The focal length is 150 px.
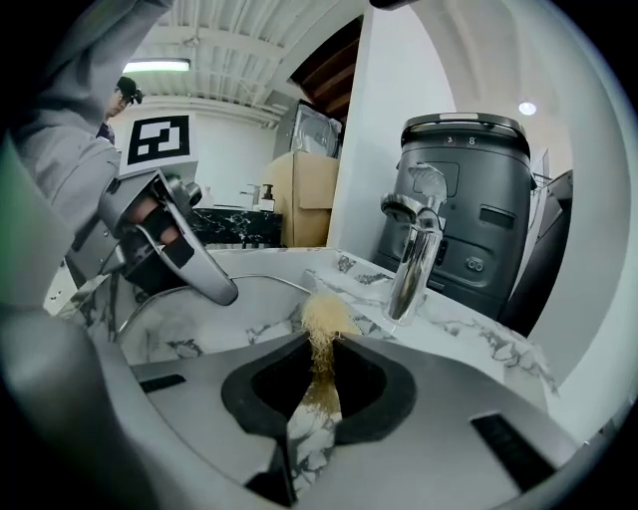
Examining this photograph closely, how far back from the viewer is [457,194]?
382mm

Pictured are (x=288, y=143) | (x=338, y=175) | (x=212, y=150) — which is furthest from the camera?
(x=212, y=150)

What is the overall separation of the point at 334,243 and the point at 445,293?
531 mm

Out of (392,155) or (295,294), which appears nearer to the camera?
(295,294)

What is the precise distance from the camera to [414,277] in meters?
0.175

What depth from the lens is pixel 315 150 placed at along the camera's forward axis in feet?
5.146

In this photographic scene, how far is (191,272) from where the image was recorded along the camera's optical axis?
0.100 metres

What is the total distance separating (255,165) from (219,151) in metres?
0.844

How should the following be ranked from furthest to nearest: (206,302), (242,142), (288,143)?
(242,142) > (288,143) > (206,302)

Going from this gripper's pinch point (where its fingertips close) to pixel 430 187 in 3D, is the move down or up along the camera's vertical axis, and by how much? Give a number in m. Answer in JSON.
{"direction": "up", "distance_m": 0.131}

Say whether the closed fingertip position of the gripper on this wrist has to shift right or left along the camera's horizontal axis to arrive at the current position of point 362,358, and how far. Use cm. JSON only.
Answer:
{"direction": "right", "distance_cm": 2.8}

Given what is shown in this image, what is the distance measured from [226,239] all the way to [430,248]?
732 millimetres

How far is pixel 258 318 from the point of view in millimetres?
300

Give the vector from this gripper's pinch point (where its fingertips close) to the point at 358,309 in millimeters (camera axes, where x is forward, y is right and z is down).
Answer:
(110, 61, 24)

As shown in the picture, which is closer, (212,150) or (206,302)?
(206,302)

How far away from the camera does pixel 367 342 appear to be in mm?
84

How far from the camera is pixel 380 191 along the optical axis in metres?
0.815

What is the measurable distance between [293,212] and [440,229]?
2.102 feet

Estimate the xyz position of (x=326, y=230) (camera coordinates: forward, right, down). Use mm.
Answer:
(845, 24, -156)

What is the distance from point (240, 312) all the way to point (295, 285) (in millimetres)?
128

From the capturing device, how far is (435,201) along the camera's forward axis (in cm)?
15.4

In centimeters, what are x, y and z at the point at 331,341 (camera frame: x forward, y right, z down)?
(9.2, 0.6, 5.5)

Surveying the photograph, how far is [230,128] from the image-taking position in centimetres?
237.4

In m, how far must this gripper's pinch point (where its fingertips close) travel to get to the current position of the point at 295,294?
0.242

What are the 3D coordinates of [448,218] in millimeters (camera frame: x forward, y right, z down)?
(414, 426, -133)

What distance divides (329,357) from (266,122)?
13.972 ft

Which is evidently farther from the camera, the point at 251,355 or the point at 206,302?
the point at 206,302
